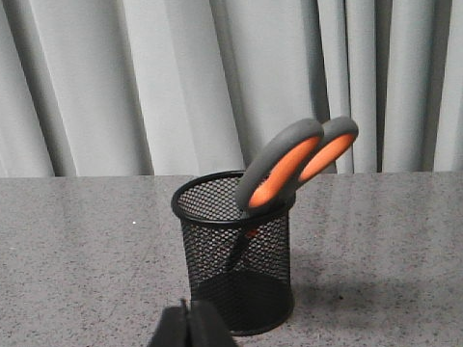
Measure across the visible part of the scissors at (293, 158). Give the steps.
Actual size: about 7.9 cm
Opposite edges: (240, 208), (339, 116)
Size in pixels = sqrt((339 - 240)^2 + (208 - 116)^2) = 135 px
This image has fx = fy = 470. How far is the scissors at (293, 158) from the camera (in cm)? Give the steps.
Depth = focal length * actual size / size in pixels = 470 * 7.9 / 135 = 27.5 cm
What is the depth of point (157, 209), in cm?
54.8
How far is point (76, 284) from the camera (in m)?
0.426
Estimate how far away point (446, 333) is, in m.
0.323
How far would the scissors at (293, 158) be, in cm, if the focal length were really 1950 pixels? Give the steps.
Depth = focal length * actual size / size in pixels = 1950 * 7.9 / 135 = 114.1 cm
